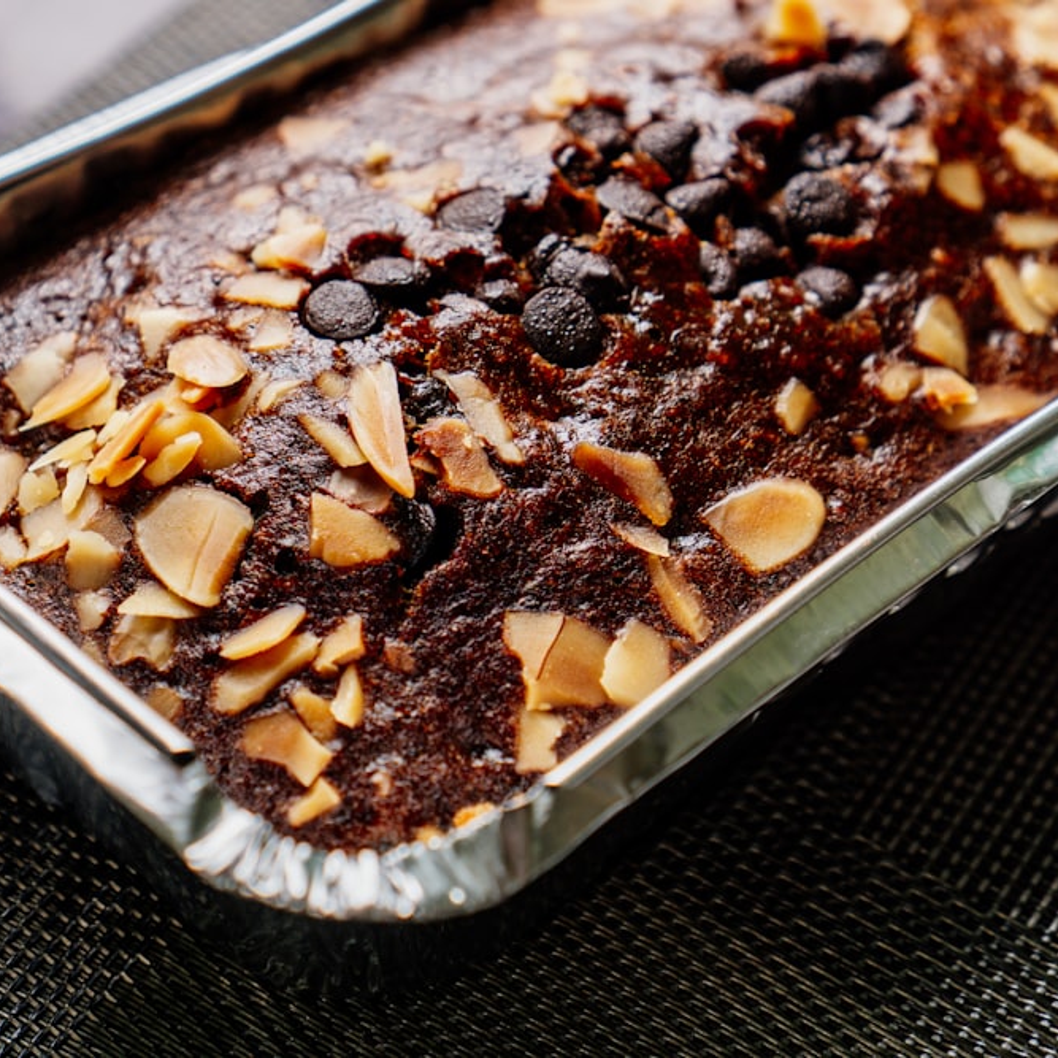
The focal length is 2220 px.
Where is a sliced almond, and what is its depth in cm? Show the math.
Position in the image: (381, 424)
Opposite edges: (367, 365), (400, 494)
Apparent span = sqrt((400 - 367)^2 + (494 - 365)^2) = 133 px
Actual span: about 1.5 cm
Distance = focal length * actual span / apparent span = 2220 * 1.5 / 133 = 25.0 cm
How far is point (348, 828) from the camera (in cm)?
23.7
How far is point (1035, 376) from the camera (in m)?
0.280
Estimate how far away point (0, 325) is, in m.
0.272
